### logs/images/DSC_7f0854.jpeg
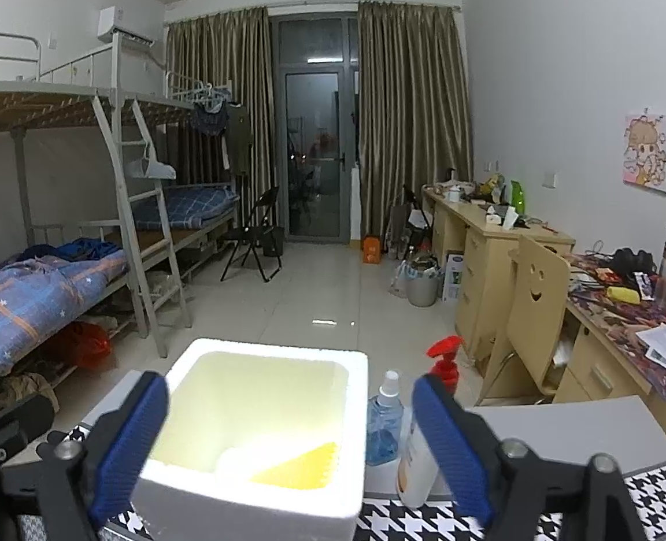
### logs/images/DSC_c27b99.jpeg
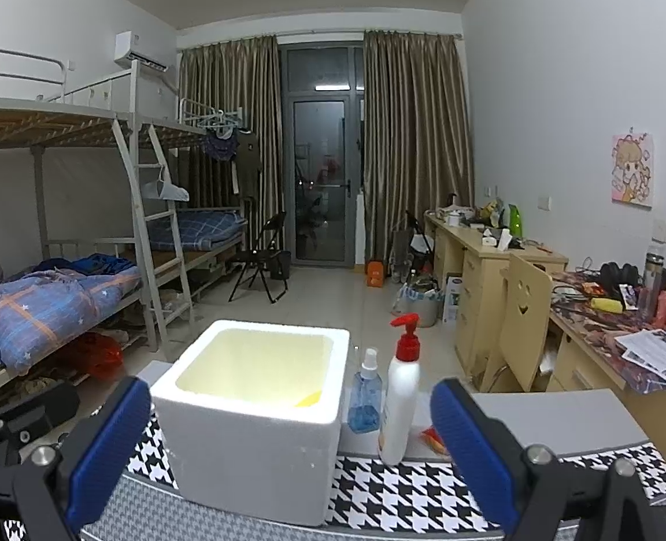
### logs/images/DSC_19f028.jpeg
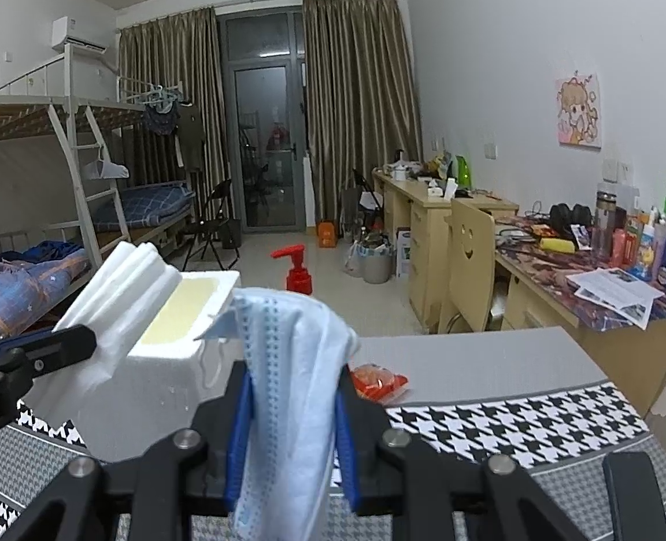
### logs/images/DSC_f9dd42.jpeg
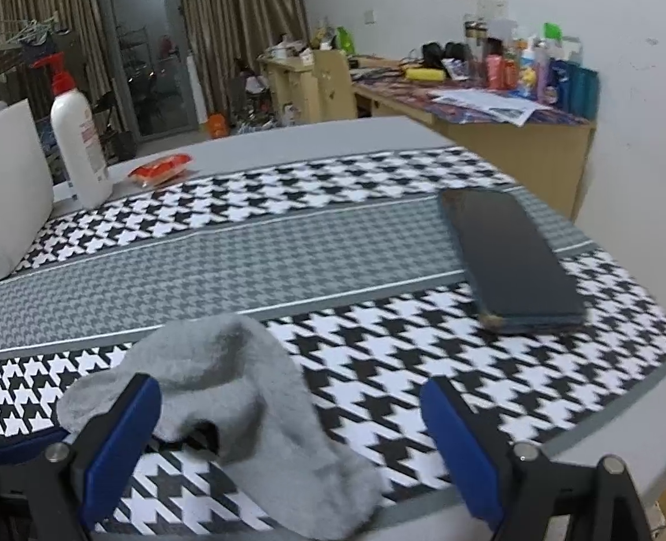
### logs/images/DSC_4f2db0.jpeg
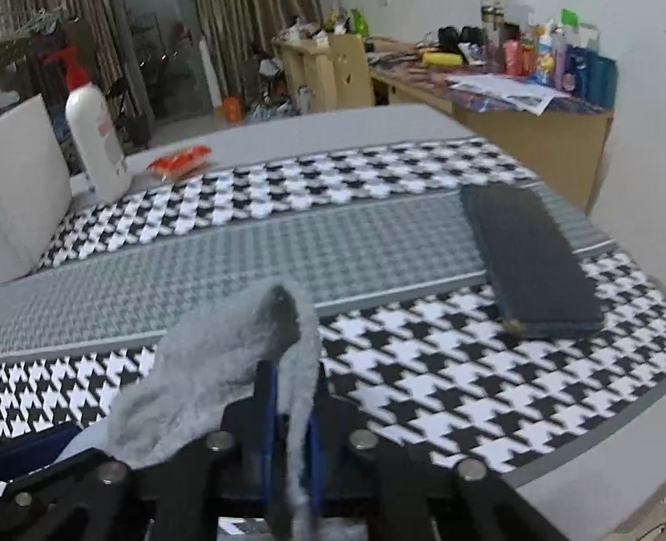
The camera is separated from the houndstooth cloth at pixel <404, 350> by 19 centimeters.
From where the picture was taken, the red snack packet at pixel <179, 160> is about 37 centimeters away.
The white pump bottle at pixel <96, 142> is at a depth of 31 centimeters.
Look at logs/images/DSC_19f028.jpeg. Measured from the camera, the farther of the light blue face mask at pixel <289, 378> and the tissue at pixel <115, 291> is the tissue.
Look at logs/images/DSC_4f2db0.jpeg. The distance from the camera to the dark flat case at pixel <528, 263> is 21 centimeters.
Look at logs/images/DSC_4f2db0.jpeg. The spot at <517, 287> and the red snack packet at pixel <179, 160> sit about 36 centimeters from each other.
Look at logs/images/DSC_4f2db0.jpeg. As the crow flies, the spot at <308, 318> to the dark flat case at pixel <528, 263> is 17 centimeters.
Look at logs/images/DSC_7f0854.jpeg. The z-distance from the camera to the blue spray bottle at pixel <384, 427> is 37 centimeters.
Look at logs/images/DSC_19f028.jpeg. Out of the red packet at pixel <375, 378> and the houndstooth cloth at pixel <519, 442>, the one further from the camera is the red packet.
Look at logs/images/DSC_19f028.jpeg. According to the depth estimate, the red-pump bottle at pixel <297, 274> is 37 centimeters from the camera.
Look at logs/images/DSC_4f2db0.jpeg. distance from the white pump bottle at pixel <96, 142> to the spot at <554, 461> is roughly 47 centimeters
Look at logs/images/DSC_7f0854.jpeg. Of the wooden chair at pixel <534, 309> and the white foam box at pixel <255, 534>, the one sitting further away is the wooden chair.
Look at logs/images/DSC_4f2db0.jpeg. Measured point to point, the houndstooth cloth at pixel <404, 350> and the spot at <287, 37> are 279 centimeters apart.
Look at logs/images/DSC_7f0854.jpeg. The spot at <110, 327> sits 181 centimeters from the camera.
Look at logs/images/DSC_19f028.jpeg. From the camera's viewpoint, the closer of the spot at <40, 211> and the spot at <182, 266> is the spot at <40, 211>.
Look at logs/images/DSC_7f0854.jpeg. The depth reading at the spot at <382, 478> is 36 centimeters.
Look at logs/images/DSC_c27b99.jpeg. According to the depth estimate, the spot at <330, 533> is 30 centimeters from the camera.
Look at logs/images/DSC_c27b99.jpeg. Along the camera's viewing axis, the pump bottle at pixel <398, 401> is 38 centimeters out.
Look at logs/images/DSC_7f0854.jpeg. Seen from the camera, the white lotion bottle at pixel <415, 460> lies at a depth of 30 centimeters.
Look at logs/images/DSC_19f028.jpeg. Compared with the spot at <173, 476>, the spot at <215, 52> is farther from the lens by 313 centimeters.
